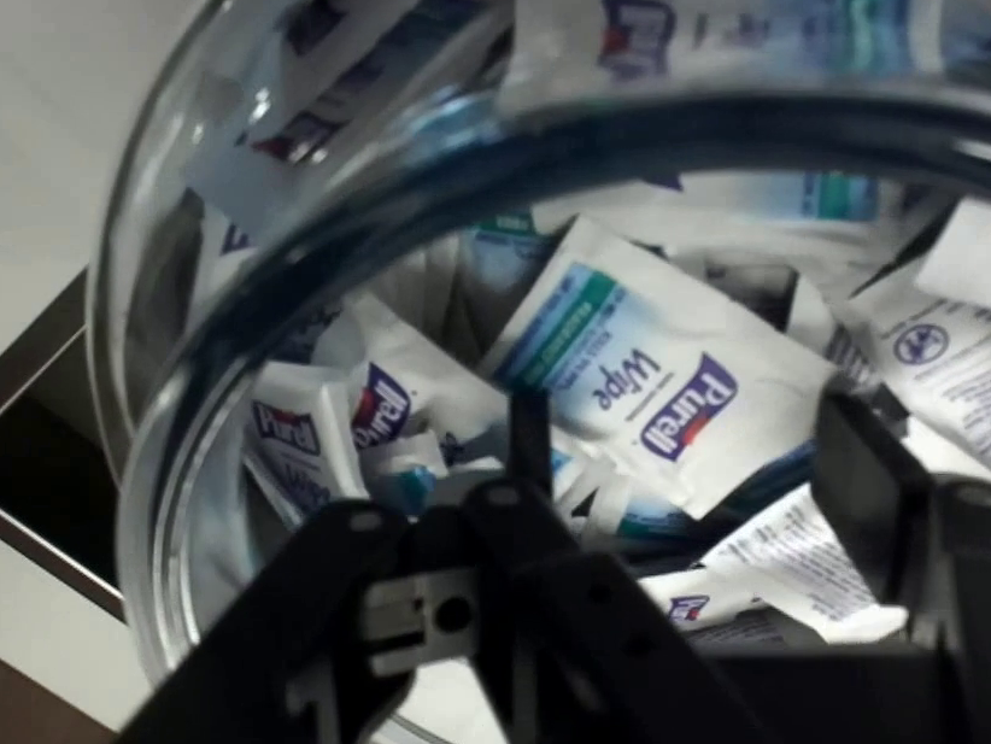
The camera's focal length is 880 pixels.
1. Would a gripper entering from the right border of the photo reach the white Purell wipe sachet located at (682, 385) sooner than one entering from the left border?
yes
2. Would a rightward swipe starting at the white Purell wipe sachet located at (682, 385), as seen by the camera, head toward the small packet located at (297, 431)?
no
